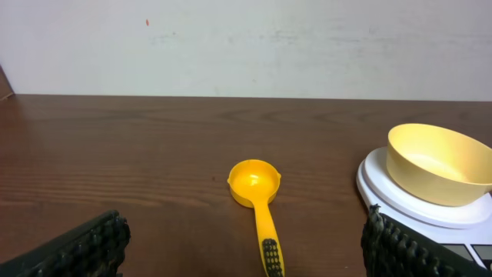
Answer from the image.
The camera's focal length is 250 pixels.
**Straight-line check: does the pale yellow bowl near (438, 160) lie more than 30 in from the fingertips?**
No

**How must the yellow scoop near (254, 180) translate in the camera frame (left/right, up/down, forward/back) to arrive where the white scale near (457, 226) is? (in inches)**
8.3 in to the right, 1.4 in down, 3.5 in back

